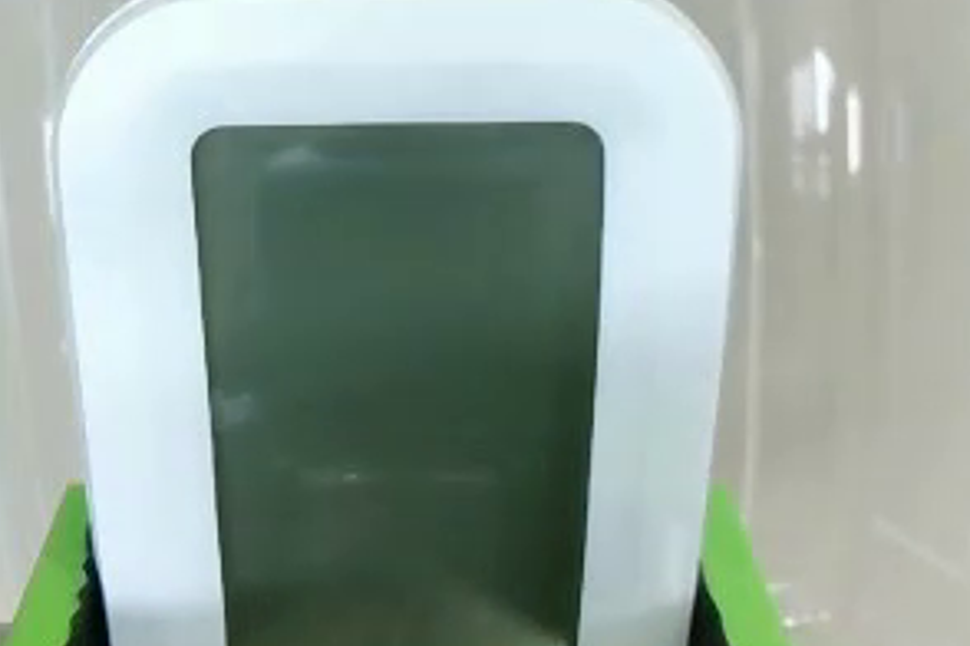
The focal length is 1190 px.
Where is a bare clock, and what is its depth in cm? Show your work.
Location: (400, 357)
Endpoints: (90, 453), (707, 453)
Size in the image = 707 - 90 = 617 px
Physical size ≈ 6.0 cm
Depth = focal length * physical size / size in the image = 1190 * 6.0 / 617 = 11.6 cm
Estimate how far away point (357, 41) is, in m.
0.103
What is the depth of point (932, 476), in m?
0.284
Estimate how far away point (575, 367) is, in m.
0.110
